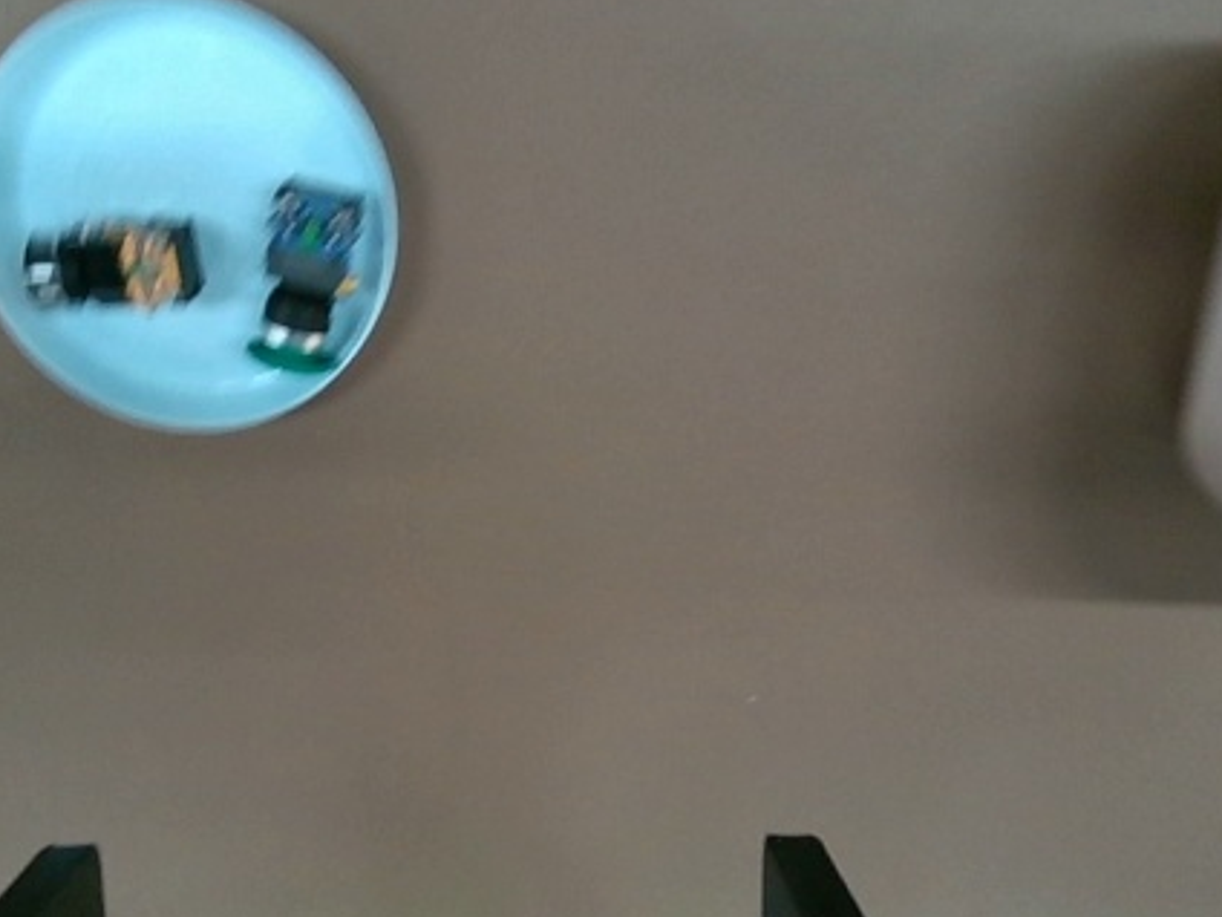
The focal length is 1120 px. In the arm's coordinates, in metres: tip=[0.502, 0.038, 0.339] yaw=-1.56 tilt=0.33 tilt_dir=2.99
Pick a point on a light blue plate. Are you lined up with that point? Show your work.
Light blue plate: pixel (151, 96)
Where the gripper would land: (527, 259)
Gap right in the picture ≈ -0.157 m
Gap up in the picture ≈ 0.071 m
Picture right, in the arm's axes = (cos(yaw), sin(yaw)) = (cos(-1.56), sin(-1.56)) = (0.011, -1.000)
Picture up, in the arm's axes = (-sin(yaw), cos(yaw)) = (1.000, 0.011)
Move = gap right * picture right + gap up * picture up = -0.157 * (0.011, -1.000) + 0.071 * (1.000, 0.011) = (0.069, 0.158) m
Goal = tip + move = (0.502, 0.038) + (0.069, 0.158) = (0.571, 0.196) m
Length of the move = sqrt(0.069^2 + 0.158^2) = 0.172 m
Lined up (within 0.02 m)? 0.172 >= 0.02, so no
